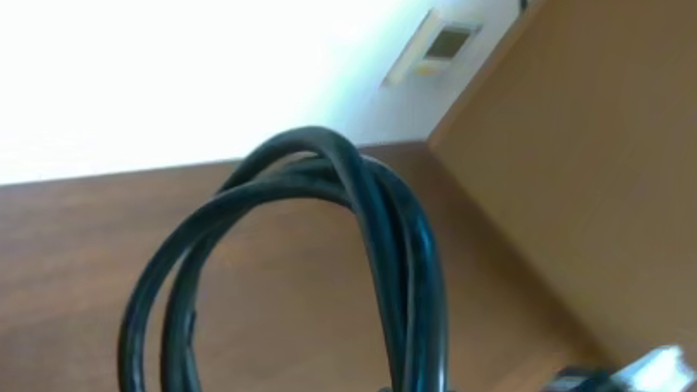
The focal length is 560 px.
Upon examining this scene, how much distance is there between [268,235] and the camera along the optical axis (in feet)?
2.252

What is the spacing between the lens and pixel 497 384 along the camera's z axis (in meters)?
0.695

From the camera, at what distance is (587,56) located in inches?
33.88

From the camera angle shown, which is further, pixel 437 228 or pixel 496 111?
pixel 496 111

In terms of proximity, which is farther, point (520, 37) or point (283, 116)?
point (520, 37)

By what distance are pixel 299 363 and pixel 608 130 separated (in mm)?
602

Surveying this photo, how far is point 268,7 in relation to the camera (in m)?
0.586

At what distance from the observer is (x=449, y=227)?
89.9 cm

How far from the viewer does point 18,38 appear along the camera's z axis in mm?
467

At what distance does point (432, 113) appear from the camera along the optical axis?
0.997 meters

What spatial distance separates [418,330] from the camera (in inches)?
3.43

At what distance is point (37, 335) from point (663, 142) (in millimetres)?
813

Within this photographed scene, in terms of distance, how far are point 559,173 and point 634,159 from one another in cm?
12.3

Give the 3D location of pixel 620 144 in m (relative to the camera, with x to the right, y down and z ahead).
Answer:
(0.429, -0.083, 0.838)

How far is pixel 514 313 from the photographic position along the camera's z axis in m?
0.819

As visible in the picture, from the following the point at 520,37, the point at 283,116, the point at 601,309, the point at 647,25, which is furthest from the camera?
the point at 520,37

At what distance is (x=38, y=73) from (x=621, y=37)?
2.488 ft

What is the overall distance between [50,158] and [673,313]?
2.781 feet

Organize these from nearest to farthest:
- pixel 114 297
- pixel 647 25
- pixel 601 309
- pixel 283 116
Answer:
1. pixel 114 297
2. pixel 283 116
3. pixel 647 25
4. pixel 601 309

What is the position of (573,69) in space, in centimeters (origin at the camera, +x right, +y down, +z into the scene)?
(36.6, -20.6, 87.8)

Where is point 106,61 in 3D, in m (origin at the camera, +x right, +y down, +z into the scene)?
(-0.208, -0.116, 0.526)

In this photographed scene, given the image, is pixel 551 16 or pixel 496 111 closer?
pixel 551 16

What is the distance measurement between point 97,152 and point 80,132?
1.45 inches
